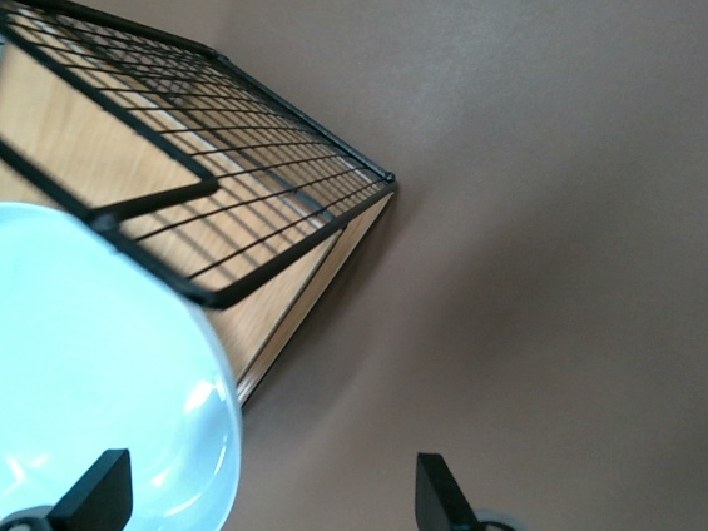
- In the gripper's own frame, where vertically is the plate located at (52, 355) compared with the gripper's line of pointing in centimeters?
= up by 1.7
- What's the sideways correction so the jaws line up with the plate in centimeters?
= left by 11.7
- would 4 cm of forward travel leave the gripper short of the plate
= yes
